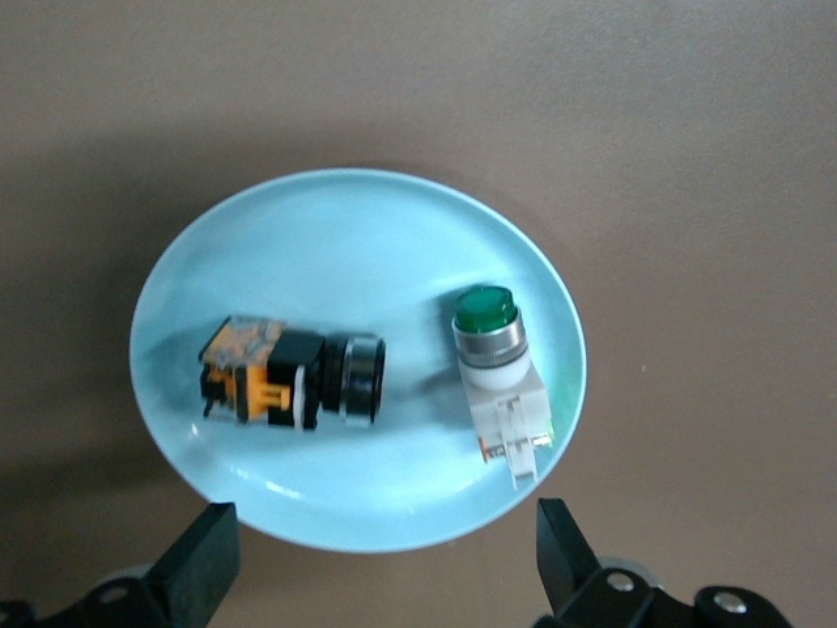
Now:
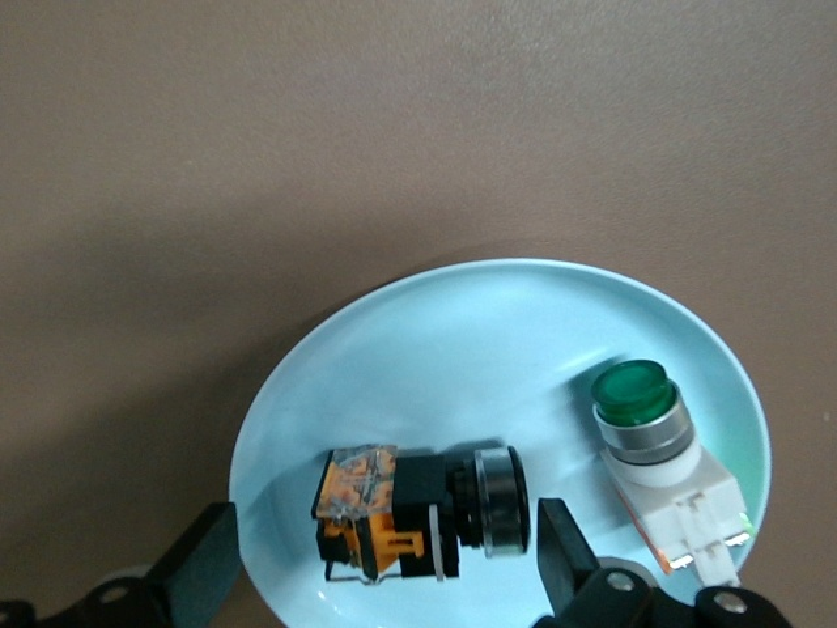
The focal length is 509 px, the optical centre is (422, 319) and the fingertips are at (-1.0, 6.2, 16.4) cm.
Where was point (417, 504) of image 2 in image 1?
[289, 364]
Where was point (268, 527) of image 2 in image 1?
[163, 372]
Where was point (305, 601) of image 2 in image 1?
[183, 435]
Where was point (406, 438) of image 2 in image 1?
[295, 317]
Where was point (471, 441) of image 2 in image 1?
[350, 330]
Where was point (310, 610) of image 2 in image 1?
[186, 443]
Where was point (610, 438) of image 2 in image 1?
[460, 344]
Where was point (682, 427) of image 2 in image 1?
[514, 341]
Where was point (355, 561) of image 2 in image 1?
[231, 404]
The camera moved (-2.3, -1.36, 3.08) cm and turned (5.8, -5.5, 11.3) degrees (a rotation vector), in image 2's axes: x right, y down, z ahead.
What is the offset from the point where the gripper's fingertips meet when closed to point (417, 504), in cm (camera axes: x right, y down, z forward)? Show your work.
Match in image 1: (289, 364)
Lens distortion: small
Without the rotation = (289, 364) rotated by (-5.8, 5.5, -11.3) degrees = (354, 435)
Shift in y = 435 - 504 = -69 px
Pixels from centre = 435 - 319 = 116 px
Depth = (focal length × move down - pixels from centre × move ahead) / shift = (509 × (-1.36) - 116 × 3.08) / (-69) = (-692.24 - 357.28) / (-69) = -1049.52 / (-69) = 15.2 cm
Right of the camera = (x - centre x) × depth / focal length = (417 - 422) × 15.2 / 509 = -0.1 cm
Down from the camera = (y - centre y) × depth / focal length = (504 - 319) × 15.2 / 509 = 5.5 cm
Offset = (right, down, depth) - fingertips = (-0.1, 5.5, 15.2) - (-1.0, 6.2, 16.4) = (0.9, -0.7, -1.2) cm
Would closing now pinch that exact spot? yes
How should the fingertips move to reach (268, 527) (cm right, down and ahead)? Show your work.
Match in image 1: (163, 372)
Lens distortion: small
Without the rotation = (163, 372) rotated by (-5.8, 5.5, -11.3) degrees = (237, 466)
Shift in y = 466 - 527 = -61 px
Pixels from centre = 466 - 319 = 147 px
Depth = (focal length × move down - pixels from centre × move ahead) / shift = (509 × (-1.36) - 147 × 3.08) / (-61) = (-692.24 - 452.76) / (-61) = -1145 / (-61) = 18.8 cm
Right of the camera = (x - centre x) × depth / focal length = (268 - 422) × 18.8 / 509 = -5.7 cm
Down from the camera = (y - centre y) × depth / focal length = (527 - 319) × 18.8 / 509 = 7.7 cm
Offset = (right, down, depth) - fingertips = (-5.7, 7.7, 18.8) - (-1.0, 6.2, 16.4) = (-4.7, 1.5, 2.4) cm
Would closing now pinch that exact spot? no
